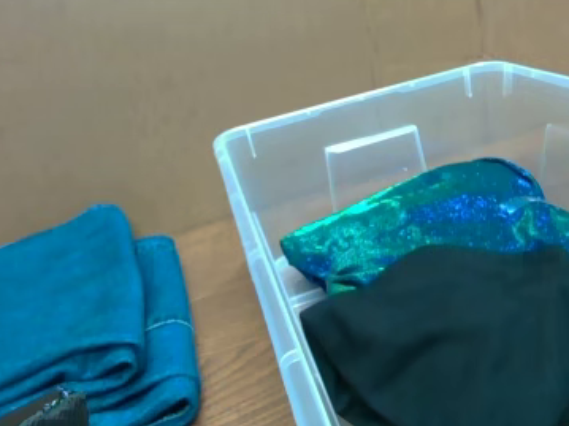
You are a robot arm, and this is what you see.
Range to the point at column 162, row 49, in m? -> around 0.549 m
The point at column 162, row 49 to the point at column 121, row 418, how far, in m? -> around 0.373 m
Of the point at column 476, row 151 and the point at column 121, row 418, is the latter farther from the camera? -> no
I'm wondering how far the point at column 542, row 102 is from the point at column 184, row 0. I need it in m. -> around 0.358 m
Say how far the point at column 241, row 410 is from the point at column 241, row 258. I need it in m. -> around 0.207 m
